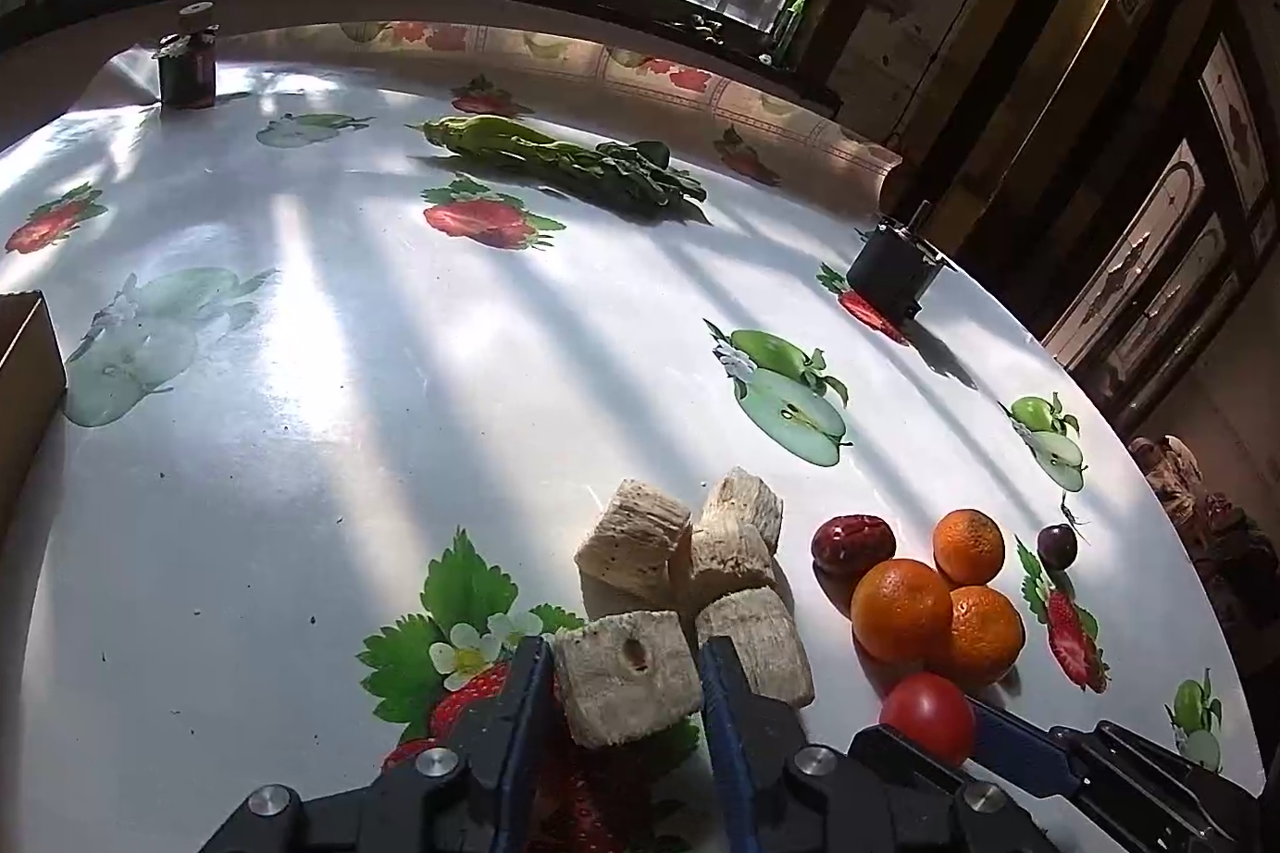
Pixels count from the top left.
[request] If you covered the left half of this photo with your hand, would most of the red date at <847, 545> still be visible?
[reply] yes
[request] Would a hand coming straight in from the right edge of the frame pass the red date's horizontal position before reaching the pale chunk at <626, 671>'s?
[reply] yes
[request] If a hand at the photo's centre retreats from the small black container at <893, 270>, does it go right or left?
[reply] left
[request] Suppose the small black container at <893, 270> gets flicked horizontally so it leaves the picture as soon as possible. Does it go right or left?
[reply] right
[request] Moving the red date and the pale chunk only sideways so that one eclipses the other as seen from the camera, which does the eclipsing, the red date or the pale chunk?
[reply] the pale chunk
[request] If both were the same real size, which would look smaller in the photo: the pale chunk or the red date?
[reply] the red date
